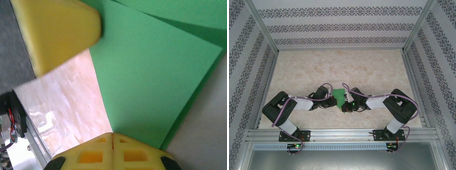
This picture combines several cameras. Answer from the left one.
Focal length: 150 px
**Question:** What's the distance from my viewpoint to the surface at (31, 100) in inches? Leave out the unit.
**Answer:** 8.8

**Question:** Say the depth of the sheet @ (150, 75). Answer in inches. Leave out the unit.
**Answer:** 2.7

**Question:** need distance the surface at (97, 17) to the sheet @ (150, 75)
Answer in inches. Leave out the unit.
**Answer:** 1.6

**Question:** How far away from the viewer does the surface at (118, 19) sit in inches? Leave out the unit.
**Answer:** 2.9

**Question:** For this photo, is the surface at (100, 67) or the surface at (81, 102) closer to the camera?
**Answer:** surface at (100, 67)

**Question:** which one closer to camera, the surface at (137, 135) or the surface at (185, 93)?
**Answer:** surface at (185, 93)

